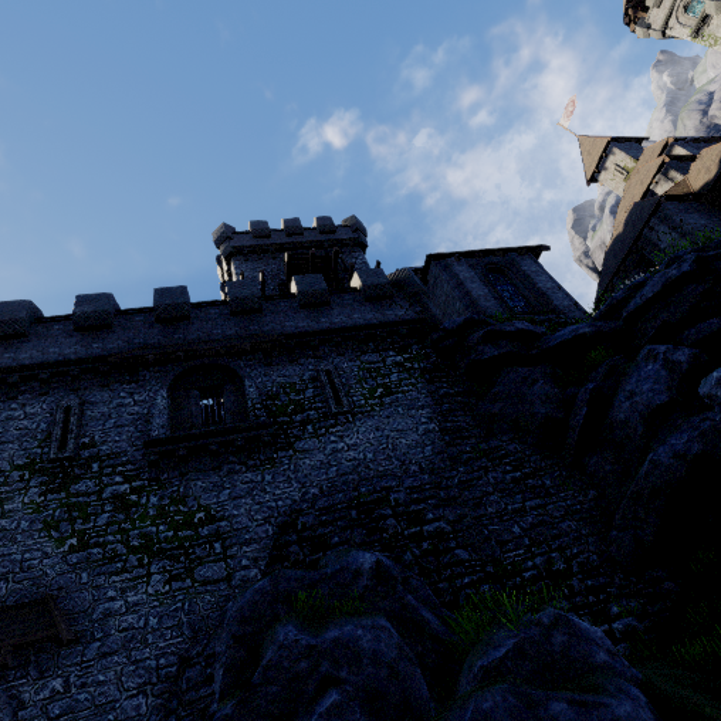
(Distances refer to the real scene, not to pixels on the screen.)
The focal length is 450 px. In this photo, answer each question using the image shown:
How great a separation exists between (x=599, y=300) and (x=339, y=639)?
90.2 ft

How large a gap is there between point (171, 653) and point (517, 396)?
44.7 feet

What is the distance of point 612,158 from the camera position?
4207 cm

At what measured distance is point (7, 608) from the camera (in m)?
10.9

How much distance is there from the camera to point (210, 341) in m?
17.9

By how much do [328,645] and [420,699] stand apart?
5.97 feet

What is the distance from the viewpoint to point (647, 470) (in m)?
12.9

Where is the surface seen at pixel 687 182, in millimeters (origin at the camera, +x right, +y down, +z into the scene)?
(19036, -10316, 27797)

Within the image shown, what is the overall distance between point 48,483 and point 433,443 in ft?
41.1

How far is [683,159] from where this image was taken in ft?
102

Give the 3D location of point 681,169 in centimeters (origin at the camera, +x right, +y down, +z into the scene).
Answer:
(2056, -1216, 3058)

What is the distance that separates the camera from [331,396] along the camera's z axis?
17.0 m

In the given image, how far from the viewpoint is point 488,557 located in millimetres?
12718

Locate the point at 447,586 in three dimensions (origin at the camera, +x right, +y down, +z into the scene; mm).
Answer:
(2291, 5978, 11748)

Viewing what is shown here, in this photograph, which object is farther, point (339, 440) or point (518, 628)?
point (339, 440)

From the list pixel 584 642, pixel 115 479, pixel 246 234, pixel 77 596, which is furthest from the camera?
pixel 246 234

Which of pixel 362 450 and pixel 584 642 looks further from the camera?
pixel 362 450

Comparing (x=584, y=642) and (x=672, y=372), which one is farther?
(x=672, y=372)

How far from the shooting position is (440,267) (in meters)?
24.1

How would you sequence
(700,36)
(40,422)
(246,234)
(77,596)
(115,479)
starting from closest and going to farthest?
(77,596) → (115,479) → (40,422) → (246,234) → (700,36)

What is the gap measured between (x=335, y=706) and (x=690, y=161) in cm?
3836

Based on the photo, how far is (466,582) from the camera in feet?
39.0

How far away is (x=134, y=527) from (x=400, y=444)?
29.0ft
